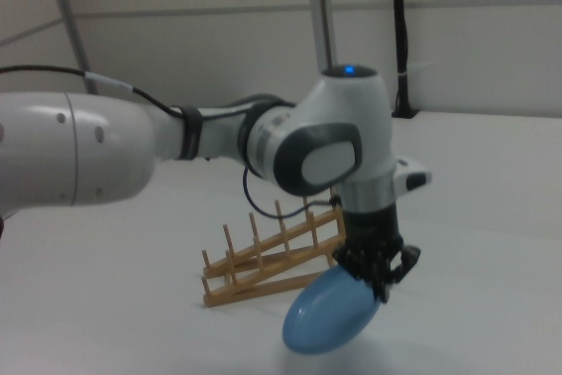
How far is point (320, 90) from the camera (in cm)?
69.0
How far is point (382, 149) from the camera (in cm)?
73.7
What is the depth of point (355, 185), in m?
0.751
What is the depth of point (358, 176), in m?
0.743
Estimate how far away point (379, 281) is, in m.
0.869
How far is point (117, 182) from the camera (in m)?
0.569
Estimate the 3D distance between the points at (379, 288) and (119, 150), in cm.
45.6
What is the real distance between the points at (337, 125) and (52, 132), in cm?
30.2
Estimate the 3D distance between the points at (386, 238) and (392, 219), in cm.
2.7
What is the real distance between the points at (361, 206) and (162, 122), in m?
0.264
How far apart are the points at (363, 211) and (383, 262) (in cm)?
8.5
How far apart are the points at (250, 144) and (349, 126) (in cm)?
12.1
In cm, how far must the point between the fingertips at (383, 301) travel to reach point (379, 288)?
2.8
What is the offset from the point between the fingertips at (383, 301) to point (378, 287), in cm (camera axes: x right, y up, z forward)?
-1.0, 2.3, -2.3
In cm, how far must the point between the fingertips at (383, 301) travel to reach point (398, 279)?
6.5
